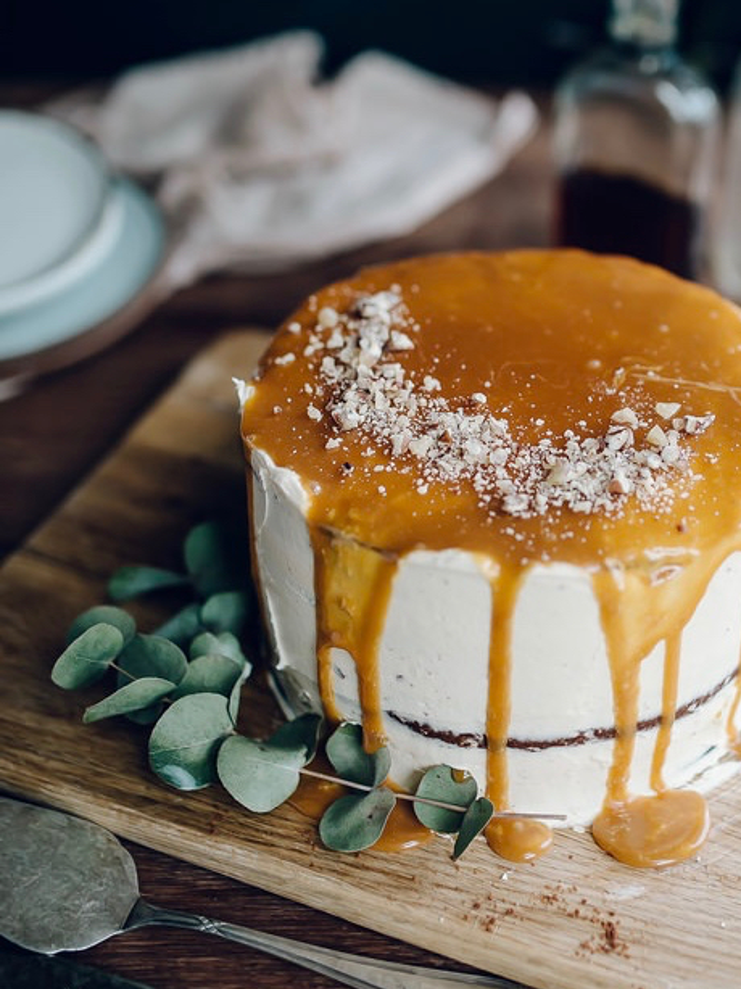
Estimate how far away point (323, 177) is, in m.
0.93
